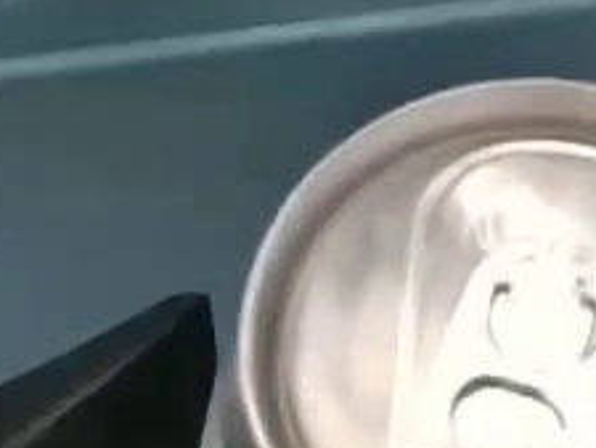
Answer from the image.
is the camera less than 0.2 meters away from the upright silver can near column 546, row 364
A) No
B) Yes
B)
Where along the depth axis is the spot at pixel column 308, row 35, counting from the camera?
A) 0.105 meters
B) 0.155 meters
A)
